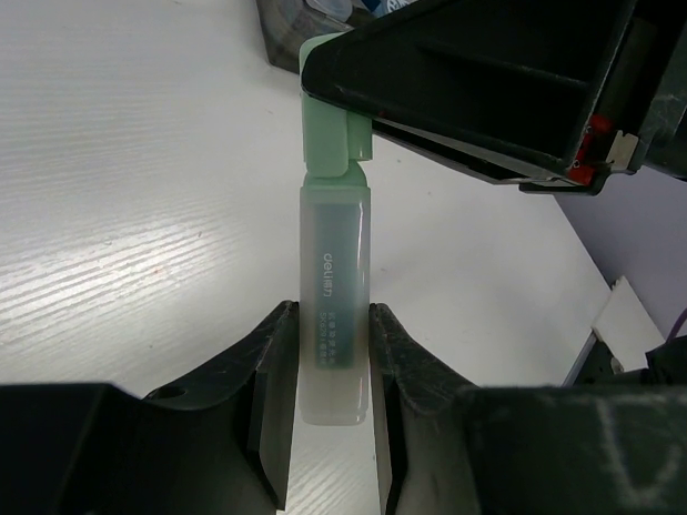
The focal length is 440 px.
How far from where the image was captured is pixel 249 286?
27.1cm

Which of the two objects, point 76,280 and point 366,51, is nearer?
point 366,51

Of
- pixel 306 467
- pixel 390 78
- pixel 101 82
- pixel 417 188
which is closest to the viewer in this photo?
pixel 390 78

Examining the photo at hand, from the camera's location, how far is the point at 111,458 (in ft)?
0.129

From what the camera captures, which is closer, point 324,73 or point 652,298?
point 324,73

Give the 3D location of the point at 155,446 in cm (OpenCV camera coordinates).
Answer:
(-2.0, 2.1, 4.7)

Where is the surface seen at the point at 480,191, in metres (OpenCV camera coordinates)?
(0.159, -0.077, 0.502)

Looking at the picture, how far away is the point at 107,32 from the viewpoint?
285 millimetres

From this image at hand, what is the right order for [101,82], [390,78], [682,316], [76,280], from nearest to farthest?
1. [390,78]
2. [76,280]
3. [101,82]
4. [682,316]

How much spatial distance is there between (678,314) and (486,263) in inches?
15.80

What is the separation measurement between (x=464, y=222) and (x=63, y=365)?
370 mm

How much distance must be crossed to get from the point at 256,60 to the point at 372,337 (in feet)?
1.021

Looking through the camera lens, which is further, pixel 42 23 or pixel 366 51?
pixel 42 23

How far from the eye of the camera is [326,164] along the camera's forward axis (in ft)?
0.451

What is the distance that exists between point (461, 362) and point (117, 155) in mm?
293

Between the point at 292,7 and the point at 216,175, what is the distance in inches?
6.09

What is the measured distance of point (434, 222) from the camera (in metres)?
0.420

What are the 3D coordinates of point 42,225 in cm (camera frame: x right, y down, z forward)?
(-14.9, -1.6, 21.6)

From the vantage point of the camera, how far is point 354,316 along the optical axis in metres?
0.138

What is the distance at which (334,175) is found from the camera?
0.138m

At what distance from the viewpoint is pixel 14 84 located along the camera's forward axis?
23.6 centimetres

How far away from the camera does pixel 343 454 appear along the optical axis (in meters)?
0.262

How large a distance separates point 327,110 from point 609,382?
456 millimetres
